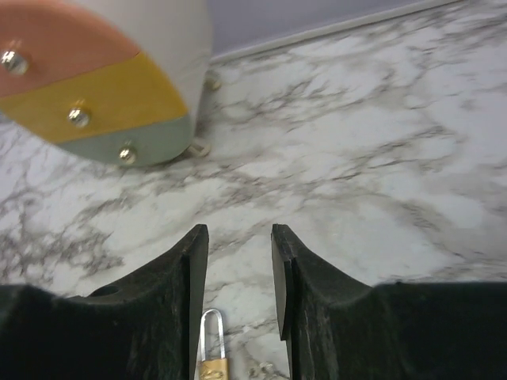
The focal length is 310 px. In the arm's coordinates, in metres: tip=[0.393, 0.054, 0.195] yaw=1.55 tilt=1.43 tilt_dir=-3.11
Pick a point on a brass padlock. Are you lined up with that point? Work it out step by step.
Brass padlock: pixel (215, 368)
Where the gripper would land, going straight down: (316, 302)
Offset right in the image ≈ -0.099 m
Offset up in the image ≈ -0.053 m
Image right, in the arm's axes = (cos(yaw), sin(yaw)) = (cos(1.55), sin(1.55)) = (0.021, 1.000)
Image up, in the arm's axes = (-sin(yaw), cos(yaw)) = (-1.000, 0.021)
Move = offset right · image right + offset up · image up = -0.099 · (0.021, 1.000) + (-0.053) · (-1.000, 0.021) = (0.051, -0.100) m
Target = tip + move = (0.393, 0.054) + (0.051, -0.100) = (0.444, -0.046) m
Length of the move = √(0.051² + (-0.100)²) = 0.112 m
Lined up (within 0.02 m)? 0.112 ≥ 0.02, so no
